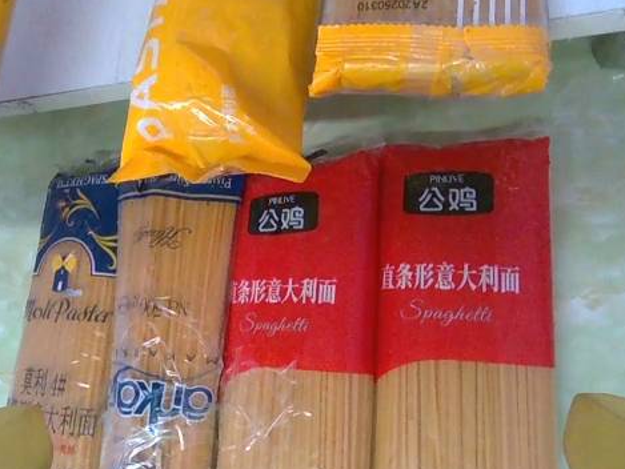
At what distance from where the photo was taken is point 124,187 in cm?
28.0

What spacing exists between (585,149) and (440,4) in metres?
0.115

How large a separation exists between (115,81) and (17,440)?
0.220 m

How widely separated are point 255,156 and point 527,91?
105mm

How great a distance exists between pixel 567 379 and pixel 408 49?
0.160 metres

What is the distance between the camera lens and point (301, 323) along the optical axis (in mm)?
237

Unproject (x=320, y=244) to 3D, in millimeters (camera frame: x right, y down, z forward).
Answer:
(4, 5, 246)

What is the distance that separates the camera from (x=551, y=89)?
265 millimetres

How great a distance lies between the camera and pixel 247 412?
240 mm

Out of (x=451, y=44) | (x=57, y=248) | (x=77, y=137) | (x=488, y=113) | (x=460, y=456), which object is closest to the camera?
(x=451, y=44)

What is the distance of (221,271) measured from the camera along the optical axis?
265mm

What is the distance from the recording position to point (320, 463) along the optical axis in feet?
0.726

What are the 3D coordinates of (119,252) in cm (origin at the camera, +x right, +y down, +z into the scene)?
(-10.4, 1.0, 27.6)

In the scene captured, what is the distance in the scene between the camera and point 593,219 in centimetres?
24.7

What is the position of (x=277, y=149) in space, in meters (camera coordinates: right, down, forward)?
(-0.013, -0.032, 0.195)

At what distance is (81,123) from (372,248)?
0.228 metres

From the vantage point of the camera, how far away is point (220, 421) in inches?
9.92

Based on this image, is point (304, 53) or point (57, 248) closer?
point (304, 53)

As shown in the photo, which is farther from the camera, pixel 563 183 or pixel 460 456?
pixel 563 183

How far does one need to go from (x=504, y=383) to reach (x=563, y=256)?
7.1 centimetres

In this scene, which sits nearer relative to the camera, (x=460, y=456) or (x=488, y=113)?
(x=460, y=456)

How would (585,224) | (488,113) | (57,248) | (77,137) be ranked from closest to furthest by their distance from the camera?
(585,224) → (488,113) → (57,248) → (77,137)

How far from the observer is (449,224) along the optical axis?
0.235 meters
